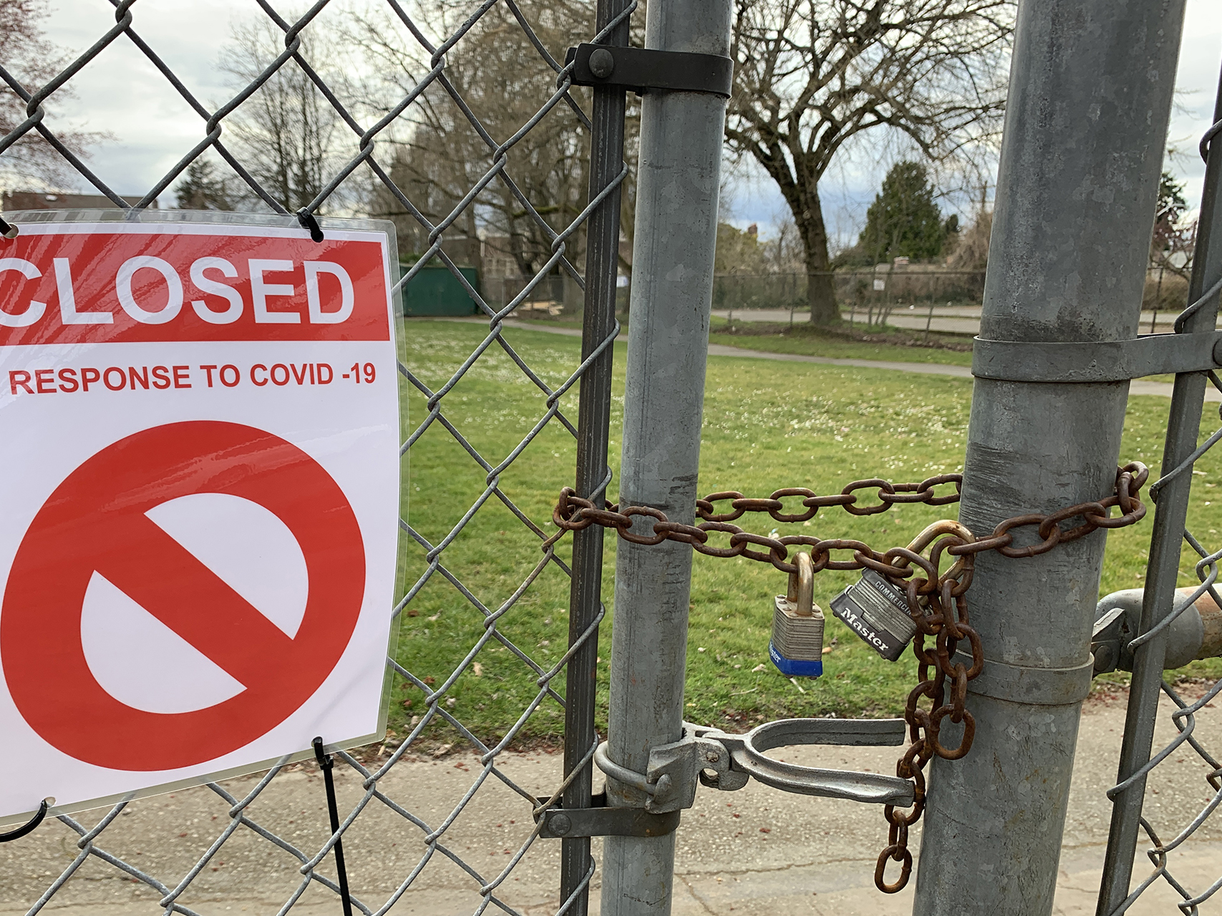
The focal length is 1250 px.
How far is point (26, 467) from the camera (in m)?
0.583
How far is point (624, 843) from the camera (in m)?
0.717
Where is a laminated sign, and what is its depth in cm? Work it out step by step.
Position in the image: (157, 501)
Edge pixels: (122, 797), (187, 217)
Size in the image = sqrt((187 - 122)^2 + (797 - 217)^2) = 584 px
True size ≈ 28.6 cm
Depth = focal length * true size / size in the image = 1250 * 28.6 / 584 = 61.2 cm
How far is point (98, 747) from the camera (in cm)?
63.1
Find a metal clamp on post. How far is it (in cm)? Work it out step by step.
Position in the image: (754, 763)
Edge pixels: (596, 766), (903, 743)
Size in the image = sqrt((903 - 596)^2 + (766 - 743)^2) = 308 px
True size ≈ 16.9 cm
Depth = focal length * true size / size in the image = 1250 * 16.9 / 308 = 68.6 cm
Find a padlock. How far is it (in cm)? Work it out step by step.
Position in the image: (888, 600)
Edge pixels: (858, 634), (954, 521)
Size in the image = sqrt((954 - 858)^2 + (634 - 521)^2) = 148 px
True size ≈ 7.7 cm
Depth = focal length * true size / size in the image = 1250 * 7.7 / 148 = 65.0 cm
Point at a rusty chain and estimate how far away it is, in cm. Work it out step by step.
Position in the image: (893, 565)
Edge pixels: (562, 497), (1133, 522)
Size in the image = sqrt((1133 - 562)^2 + (522 - 497)^2) = 572 px
True size ≈ 29.4 cm
Depth = focal length * true size / size in the image = 1250 * 29.4 / 572 = 64.2 cm
